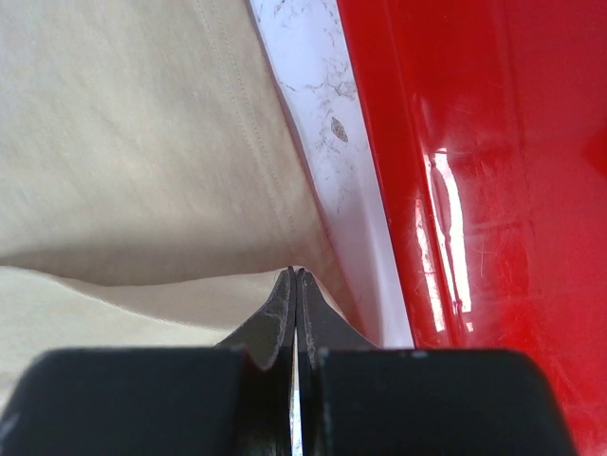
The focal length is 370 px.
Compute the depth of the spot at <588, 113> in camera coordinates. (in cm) It's roughly 16.4 centimetres from the lens.
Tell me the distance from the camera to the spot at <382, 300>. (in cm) It's 21.1 centimetres away.
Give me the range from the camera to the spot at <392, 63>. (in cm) I'd estimate 17.1 centimetres.
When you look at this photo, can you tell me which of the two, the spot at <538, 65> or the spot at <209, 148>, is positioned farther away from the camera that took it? Probably the spot at <209, 148>.
